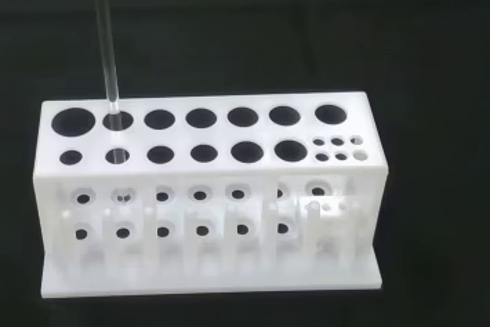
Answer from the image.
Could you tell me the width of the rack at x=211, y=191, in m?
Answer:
0.132 m
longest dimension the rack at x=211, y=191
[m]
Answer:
0.226 m
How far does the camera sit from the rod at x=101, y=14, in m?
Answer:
0.537 m
